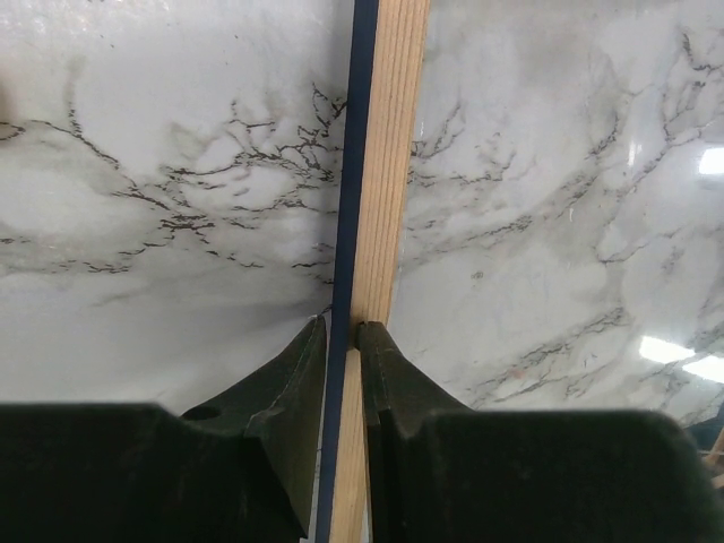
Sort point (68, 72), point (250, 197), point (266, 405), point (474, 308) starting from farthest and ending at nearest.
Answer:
1. point (474, 308)
2. point (250, 197)
3. point (68, 72)
4. point (266, 405)

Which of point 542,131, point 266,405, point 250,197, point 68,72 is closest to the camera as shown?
point 266,405

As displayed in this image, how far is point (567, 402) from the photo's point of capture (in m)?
0.25

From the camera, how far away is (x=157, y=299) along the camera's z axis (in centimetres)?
14.1

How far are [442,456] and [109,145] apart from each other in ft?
0.41

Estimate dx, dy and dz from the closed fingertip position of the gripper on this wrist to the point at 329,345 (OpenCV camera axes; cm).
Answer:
(-0.7, 0.7, 2.0)

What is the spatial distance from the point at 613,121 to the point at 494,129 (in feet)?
0.20

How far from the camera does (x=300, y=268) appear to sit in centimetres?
15.6

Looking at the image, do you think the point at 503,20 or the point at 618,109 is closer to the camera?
the point at 503,20

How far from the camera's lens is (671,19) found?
17.3cm

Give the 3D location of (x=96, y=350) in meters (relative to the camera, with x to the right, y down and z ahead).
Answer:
(-0.086, 0.023, 0.141)

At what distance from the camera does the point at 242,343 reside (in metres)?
0.16

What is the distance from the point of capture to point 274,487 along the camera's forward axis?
0.189ft

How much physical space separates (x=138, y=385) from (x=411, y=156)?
0.12 meters

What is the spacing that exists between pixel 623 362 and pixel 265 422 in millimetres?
255

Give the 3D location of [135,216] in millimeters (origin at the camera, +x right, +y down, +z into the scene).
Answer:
(-68, -18, 130)

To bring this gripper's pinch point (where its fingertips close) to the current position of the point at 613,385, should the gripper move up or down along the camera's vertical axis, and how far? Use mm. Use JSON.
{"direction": "down", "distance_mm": 46}

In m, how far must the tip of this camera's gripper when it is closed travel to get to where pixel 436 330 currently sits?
0.06

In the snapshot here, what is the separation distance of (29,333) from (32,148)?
0.180ft

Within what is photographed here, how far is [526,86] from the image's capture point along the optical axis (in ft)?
0.53

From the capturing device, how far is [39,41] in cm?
10.6

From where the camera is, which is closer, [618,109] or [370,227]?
[370,227]

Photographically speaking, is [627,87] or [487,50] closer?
[487,50]

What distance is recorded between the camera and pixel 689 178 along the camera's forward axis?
215mm

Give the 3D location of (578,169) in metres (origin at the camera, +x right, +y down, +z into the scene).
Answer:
(0.090, -0.046, 0.186)

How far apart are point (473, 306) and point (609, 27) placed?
0.12 m

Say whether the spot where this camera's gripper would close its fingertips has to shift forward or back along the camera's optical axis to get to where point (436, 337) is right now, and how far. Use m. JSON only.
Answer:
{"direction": "forward", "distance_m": 0.044}
